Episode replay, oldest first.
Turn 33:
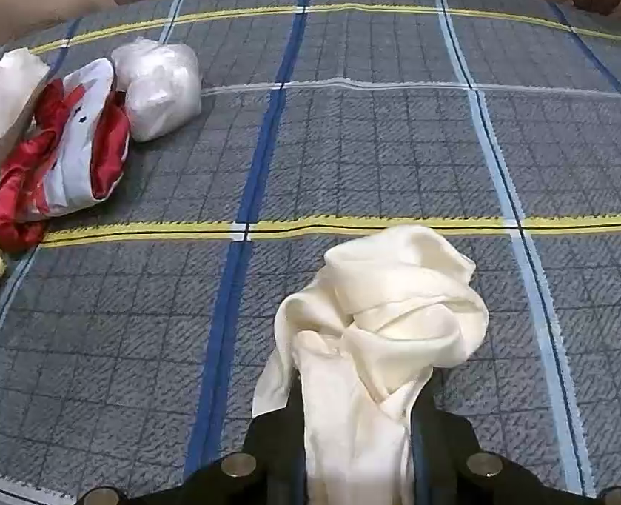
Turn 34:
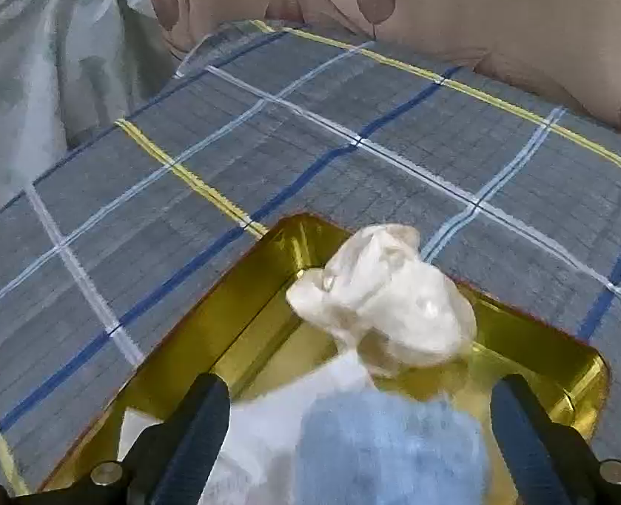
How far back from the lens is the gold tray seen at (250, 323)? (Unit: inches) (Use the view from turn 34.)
9.7 inches.

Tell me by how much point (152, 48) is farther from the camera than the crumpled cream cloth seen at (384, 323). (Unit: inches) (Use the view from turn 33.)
4.7 inches.

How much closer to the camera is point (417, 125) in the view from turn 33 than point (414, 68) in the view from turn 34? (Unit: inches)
7.3 inches.

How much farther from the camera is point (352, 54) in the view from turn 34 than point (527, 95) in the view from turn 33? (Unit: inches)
8.2 inches.

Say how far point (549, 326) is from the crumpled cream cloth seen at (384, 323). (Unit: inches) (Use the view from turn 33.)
2.7 inches.

